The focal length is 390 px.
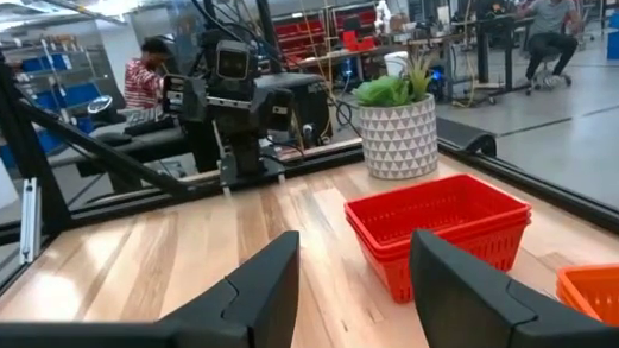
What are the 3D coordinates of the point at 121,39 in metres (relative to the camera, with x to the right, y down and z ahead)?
(-1.893, -1.355, 3.886)

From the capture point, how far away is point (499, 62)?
4329 millimetres

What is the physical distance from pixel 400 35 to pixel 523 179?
4.04 m

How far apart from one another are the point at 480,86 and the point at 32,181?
4508 mm

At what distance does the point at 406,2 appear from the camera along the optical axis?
4.16 m

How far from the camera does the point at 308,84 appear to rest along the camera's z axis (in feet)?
4.02

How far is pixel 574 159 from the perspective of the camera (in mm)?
2600

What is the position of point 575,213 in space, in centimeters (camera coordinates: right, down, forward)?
(32.8, 4.8, 45.8)

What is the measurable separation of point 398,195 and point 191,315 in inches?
15.83

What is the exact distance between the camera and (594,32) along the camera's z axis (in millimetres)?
4641

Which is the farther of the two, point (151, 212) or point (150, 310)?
point (151, 212)

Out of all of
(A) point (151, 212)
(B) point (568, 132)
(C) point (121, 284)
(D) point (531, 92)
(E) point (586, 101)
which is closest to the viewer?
(C) point (121, 284)

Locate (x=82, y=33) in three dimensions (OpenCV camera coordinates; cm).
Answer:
(-222.8, -137.7, 378.3)

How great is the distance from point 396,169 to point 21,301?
1.934ft

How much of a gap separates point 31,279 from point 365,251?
0.51m

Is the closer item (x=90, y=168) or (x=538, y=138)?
(x=90, y=168)

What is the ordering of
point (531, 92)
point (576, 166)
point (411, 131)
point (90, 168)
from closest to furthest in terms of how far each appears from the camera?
1. point (411, 131)
2. point (90, 168)
3. point (576, 166)
4. point (531, 92)

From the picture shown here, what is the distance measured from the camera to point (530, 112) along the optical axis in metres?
3.72

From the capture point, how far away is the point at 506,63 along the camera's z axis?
431.0 cm

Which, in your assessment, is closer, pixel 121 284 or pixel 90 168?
pixel 121 284

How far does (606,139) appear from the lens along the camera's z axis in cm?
280.7

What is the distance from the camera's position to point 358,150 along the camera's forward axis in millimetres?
819

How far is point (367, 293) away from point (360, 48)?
4.09 metres
